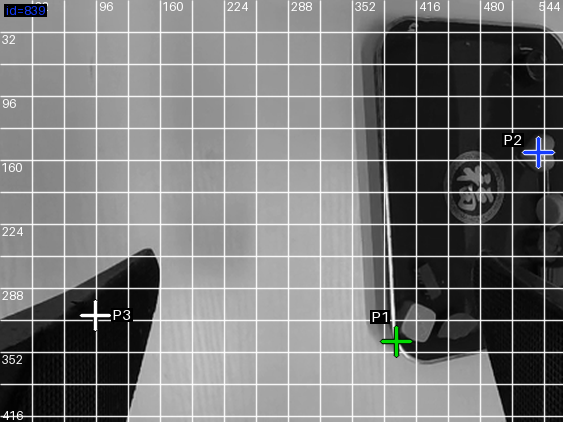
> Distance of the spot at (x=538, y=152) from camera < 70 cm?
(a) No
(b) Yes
(b) Yes
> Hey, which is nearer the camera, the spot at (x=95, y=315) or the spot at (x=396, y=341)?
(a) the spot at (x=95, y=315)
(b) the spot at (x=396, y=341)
(a) the spot at (x=95, y=315)
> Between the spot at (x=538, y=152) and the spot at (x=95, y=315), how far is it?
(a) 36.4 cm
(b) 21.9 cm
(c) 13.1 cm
(a) 36.4 cm
